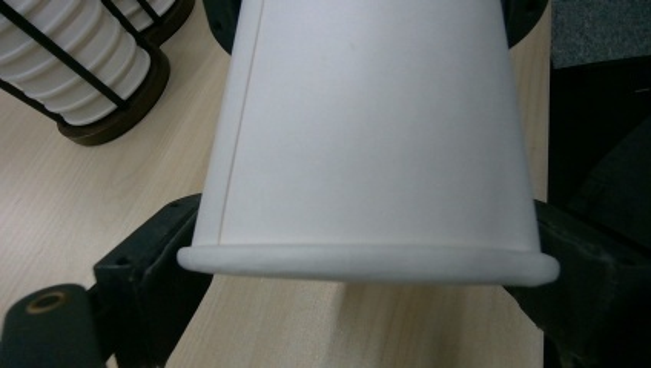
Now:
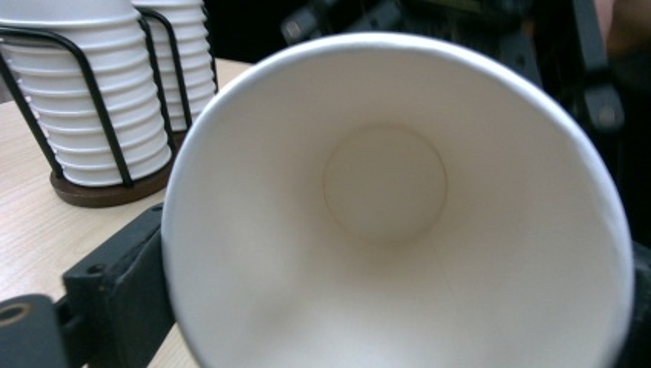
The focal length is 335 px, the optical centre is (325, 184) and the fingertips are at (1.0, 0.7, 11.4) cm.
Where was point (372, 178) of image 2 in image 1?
out of view
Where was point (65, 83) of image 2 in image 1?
out of view
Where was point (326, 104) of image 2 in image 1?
out of view
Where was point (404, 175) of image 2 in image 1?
out of view
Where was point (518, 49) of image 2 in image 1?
out of view
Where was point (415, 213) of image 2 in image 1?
out of view
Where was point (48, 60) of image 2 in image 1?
out of view
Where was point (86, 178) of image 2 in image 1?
[84, 116]
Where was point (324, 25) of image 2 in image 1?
out of view
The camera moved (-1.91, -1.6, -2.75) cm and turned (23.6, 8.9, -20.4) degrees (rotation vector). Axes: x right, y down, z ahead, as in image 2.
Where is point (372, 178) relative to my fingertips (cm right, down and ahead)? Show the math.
Same point in image 1: out of view, so can't triangulate
Depth: about 11.7 cm
Right of the camera = (x - centre x) * depth / focal length = (372 - 325) * 11.7 / 335 = 1.6 cm
Down from the camera = (y - centre y) * depth / focal length = (178 - 184) * 11.7 / 335 = -0.2 cm
Offset = (right, down, depth) - fingertips = (1.6, -0.2, 11.7) - (1.0, 0.7, 11.4) = (0.6, -0.9, 0.3) cm
Would the fingertips close on that exact spot? maybe
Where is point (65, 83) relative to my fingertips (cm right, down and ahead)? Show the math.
Same point in image 1: out of view, so can't triangulate
Depth: about 22.3 cm
Right of the camera: about -17.6 cm
Down from the camera: about -6.8 cm
Offset = (right, down, depth) - fingertips = (-17.6, -6.8, 22.3) - (1.0, 0.7, 11.4) = (-18.6, -7.5, 10.9) cm
Would the fingertips close on that exact spot? no
